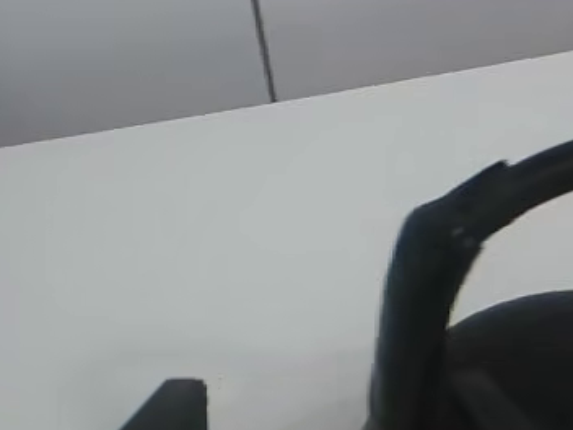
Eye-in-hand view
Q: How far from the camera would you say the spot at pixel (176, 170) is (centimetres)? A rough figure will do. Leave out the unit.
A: 43
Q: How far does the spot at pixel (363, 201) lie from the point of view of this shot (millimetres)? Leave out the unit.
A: 381
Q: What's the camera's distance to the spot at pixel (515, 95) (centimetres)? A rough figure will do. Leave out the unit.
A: 43
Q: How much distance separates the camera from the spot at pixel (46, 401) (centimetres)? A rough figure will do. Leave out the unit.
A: 31
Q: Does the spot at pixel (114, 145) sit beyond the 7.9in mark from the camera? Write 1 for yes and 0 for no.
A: 1
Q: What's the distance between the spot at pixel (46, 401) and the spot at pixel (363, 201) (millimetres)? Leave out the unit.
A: 165
